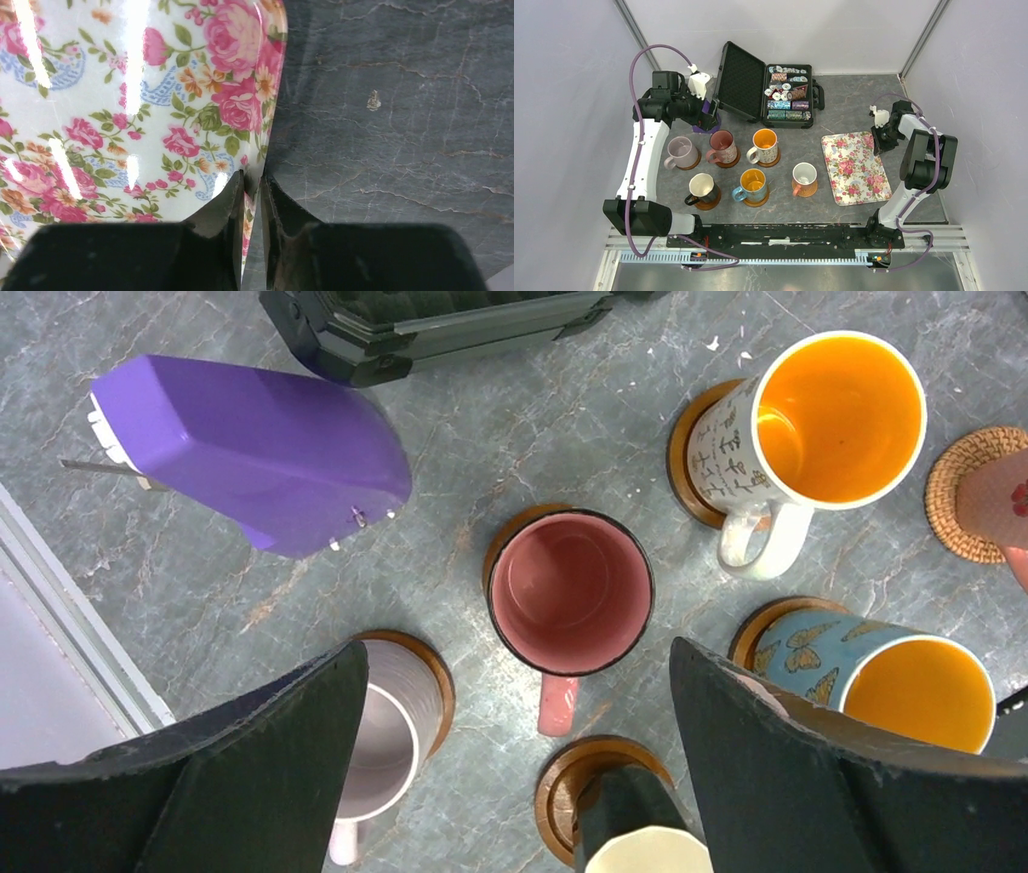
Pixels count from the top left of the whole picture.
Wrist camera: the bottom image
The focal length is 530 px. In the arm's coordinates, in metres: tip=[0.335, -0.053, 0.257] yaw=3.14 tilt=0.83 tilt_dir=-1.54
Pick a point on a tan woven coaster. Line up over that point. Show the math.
Tan woven coaster: pixel (943, 490)
Where the gripper would land: (530, 592)
Gap right in the picture ≈ 0.305 m
Gap up in the picture ≈ 0.070 m
Picture right, in the arm's axes = (cos(yaw), sin(yaw)) = (cos(3.14), sin(3.14)) = (-1.000, 0.002)
Picture up, in the arm's axes = (-sin(yaw), cos(yaw)) = (-0.002, -1.000)
Move = gap right × picture right + gap up × picture up = 0.305 × (-1.000, 0.002) + 0.070 × (-0.002, -1.000) = (-0.305, -0.069) m
New position = tip + move = (0.335, -0.053) + (-0.305, -0.069) = (0.030, -0.122) m
Length of the move = √((-0.305)² + (-0.069)²) = 0.313 m
Already lined up (within 0.02 m)? 0.313 ≥ 0.02, so no
